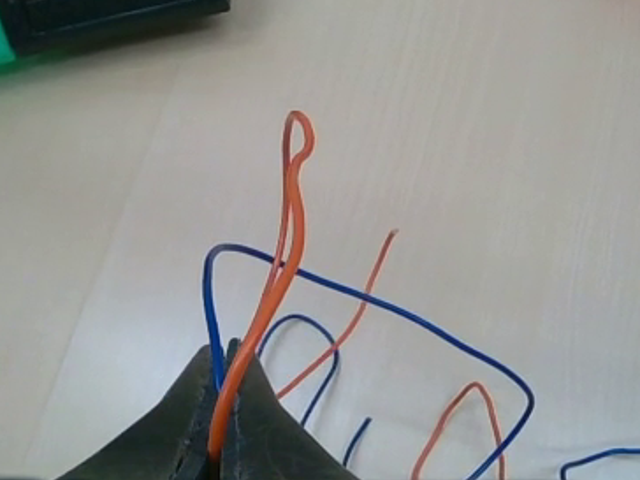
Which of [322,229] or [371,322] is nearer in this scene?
[371,322]

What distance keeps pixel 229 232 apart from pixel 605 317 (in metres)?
0.17

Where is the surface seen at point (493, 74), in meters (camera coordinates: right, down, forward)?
(0.080, -0.077, 0.338)

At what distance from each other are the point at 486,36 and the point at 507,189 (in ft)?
0.27

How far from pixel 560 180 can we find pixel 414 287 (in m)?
0.08

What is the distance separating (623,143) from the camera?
0.31 m

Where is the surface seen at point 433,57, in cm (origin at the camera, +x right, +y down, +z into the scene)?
(5.4, -8.8, 34.7)

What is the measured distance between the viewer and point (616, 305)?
287mm

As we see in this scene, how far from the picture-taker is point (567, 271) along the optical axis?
0.970ft

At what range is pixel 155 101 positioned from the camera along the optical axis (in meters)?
0.36

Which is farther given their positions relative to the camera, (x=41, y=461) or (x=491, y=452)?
(x=41, y=461)

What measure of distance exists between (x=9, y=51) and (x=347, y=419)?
259 millimetres

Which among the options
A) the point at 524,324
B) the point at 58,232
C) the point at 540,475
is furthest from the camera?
the point at 58,232

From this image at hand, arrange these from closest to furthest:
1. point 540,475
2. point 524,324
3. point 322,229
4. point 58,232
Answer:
1. point 540,475
2. point 524,324
3. point 322,229
4. point 58,232

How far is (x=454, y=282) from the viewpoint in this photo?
0.30 metres

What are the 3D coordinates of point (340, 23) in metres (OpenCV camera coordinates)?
(0.010, -0.111, 0.364)

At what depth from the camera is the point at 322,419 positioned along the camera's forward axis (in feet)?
0.94

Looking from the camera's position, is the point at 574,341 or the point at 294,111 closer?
the point at 574,341

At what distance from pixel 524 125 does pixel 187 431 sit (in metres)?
0.27

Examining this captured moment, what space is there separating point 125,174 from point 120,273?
54 mm

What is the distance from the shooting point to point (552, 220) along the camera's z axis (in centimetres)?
30.5

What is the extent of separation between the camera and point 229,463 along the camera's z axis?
0.08 m

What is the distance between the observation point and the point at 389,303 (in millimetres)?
302
